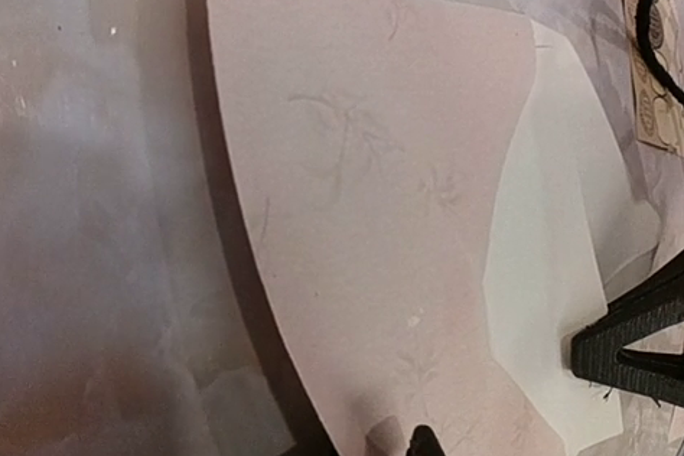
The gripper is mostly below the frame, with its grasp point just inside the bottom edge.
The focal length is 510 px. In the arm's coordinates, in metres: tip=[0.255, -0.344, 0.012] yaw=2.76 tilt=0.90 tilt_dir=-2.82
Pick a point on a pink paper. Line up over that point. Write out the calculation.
Pink paper: pixel (373, 97)
Where the gripper would land: (379, 442)
Gap right in the picture ≈ 0.000 m
Gap up in the picture ≈ 0.070 m
Picture right, in the arm's axes = (cos(yaw), sin(yaw)) = (cos(2.76), sin(2.76)) = (-0.928, 0.372)
Picture up, in the arm's axes = (-sin(yaw), cos(yaw)) = (-0.372, -0.928)
Move = gap right × picture right + gap up × picture up = 0.000 × (-0.928, 0.372) + 0.070 × (-0.372, -0.928) = (-0.026, -0.065) m
New position = tip + move = (0.255, -0.344) + (-0.026, -0.065) = (0.229, -0.409) m
Distance to move = √((-0.026)² + (-0.065)²) = 0.070 m
Lined up already (within 0.02 m)? 0.070 ≥ 0.02, so no
